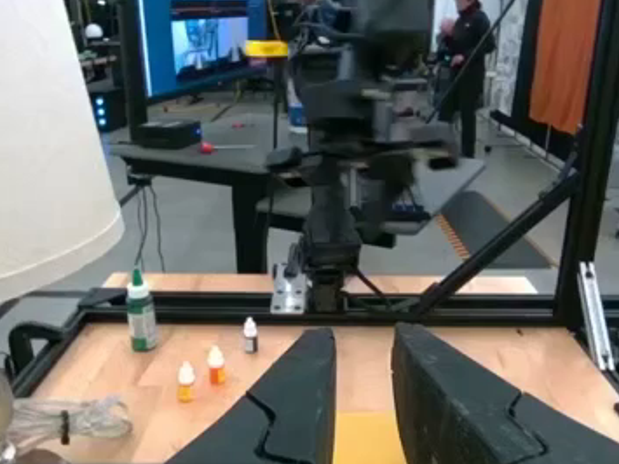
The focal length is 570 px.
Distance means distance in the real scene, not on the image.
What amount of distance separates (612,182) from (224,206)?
8.341 feet

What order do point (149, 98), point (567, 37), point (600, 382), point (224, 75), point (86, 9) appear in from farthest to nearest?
point (567, 37) → point (86, 9) → point (224, 75) → point (149, 98) → point (600, 382)

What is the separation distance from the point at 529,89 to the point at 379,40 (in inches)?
190.69

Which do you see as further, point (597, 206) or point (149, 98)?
point (149, 98)

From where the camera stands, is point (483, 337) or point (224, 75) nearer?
point (483, 337)

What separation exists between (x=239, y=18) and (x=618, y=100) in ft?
3.566

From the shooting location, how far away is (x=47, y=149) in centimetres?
33.8

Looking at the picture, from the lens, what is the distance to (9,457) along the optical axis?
1.546ft

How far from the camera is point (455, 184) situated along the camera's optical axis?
1.310 m

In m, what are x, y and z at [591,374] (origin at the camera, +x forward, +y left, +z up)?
(0.724, -0.365, -0.184)

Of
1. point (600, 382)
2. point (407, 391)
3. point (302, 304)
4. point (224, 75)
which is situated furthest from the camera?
point (224, 75)

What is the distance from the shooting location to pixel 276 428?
0.065 m

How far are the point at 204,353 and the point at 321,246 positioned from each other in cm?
21.6

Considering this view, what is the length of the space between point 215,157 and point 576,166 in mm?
701

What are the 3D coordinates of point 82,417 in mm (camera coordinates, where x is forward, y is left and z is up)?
(570, 232, -190)

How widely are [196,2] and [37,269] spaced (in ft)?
3.714

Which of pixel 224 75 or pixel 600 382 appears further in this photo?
pixel 224 75

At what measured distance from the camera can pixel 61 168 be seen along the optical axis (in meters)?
0.348

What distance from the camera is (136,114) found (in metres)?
1.201

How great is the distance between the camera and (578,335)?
814mm

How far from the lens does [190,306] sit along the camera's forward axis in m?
0.871

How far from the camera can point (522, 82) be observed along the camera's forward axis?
4.917 meters

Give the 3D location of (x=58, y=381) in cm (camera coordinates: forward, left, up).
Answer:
(70.1, 31.6, -18.7)
